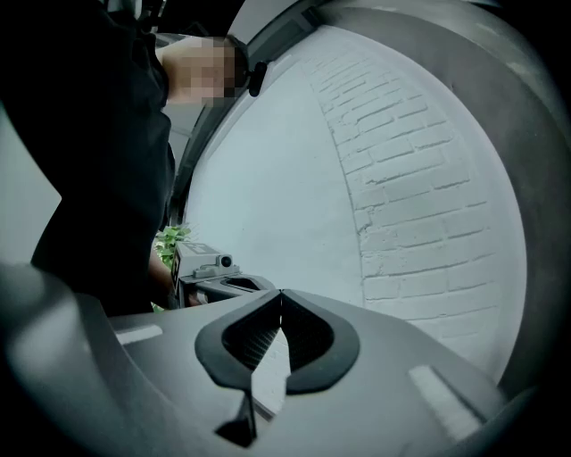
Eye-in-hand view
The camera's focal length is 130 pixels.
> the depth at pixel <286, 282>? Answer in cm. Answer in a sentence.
In this image, the depth of pixel <286, 282> is roughly 49.8 cm.
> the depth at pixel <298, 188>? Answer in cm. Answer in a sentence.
In this image, the depth of pixel <298, 188> is roughly 50.9 cm.
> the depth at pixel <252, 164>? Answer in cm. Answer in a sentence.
In this image, the depth of pixel <252, 164> is roughly 76.7 cm.
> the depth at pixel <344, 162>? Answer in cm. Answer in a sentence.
In this image, the depth of pixel <344, 162> is roughly 39.5 cm.
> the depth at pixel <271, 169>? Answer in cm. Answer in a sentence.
In this image, the depth of pixel <271, 169> is roughly 63.3 cm.
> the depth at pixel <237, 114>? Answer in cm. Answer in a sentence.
In this image, the depth of pixel <237, 114> is roughly 105.2 cm.
